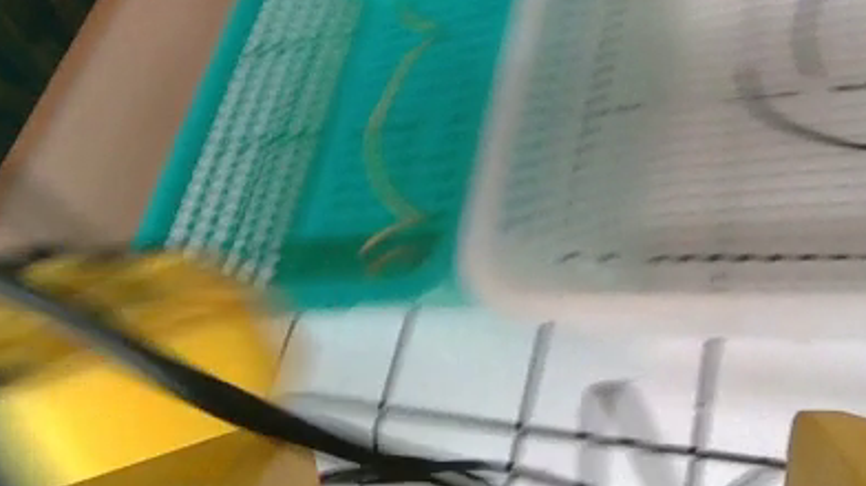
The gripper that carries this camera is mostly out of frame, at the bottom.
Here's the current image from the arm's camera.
Input: How far is the white basket at [639, 195] displaced sideways from the gripper fingers? Measure in centimetres. Return JSON. Use signs: + is right.
Output: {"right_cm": 5.9}
Input: How far is the white basket at [639, 195] in front of your fingers, counting only the gripper's forward direction? Measure in centimetres. Return JSON.
Output: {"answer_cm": 35.9}
